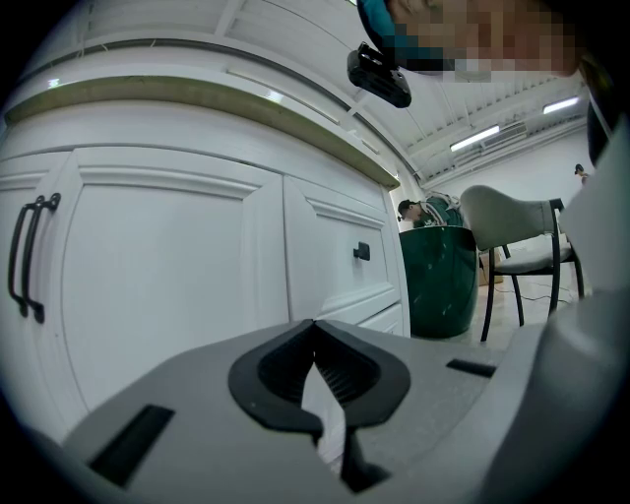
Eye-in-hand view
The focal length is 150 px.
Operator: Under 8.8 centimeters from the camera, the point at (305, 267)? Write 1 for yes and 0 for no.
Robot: 0
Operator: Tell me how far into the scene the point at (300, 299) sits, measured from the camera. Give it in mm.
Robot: 172
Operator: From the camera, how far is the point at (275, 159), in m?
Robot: 0.191
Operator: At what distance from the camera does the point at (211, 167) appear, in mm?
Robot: 136
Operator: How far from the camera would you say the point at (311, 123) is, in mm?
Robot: 204
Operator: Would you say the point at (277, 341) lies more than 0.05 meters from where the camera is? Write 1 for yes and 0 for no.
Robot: 1
